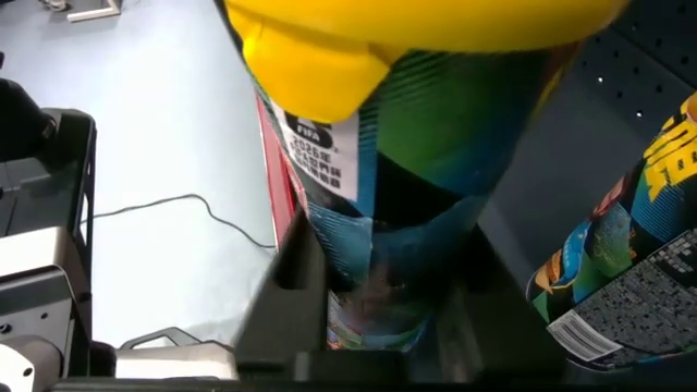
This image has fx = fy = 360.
Depth reading at the surface at (121, 151)? No need to be exact. Answer: 5 feet
I want the one farther from the camera, the surface at (137, 322) or the surface at (90, 77). Answer: the surface at (90, 77)
Pick the farther one: the surface at (597, 73) or the surface at (173, 60). Answer: the surface at (173, 60)
